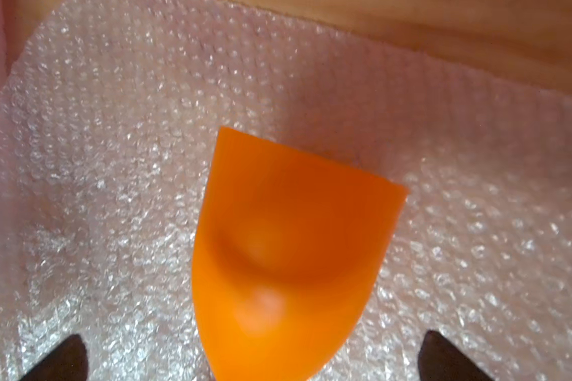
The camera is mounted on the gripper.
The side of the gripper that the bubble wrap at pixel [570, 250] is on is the right.
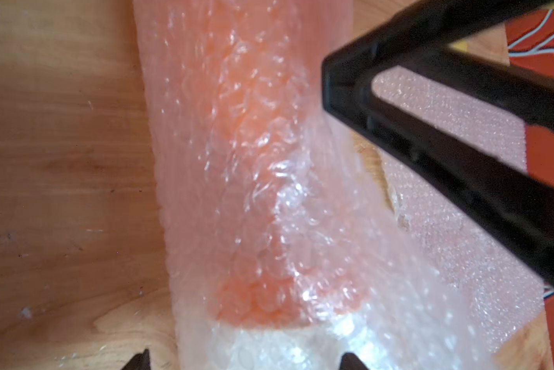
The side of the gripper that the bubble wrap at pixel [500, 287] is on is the right.
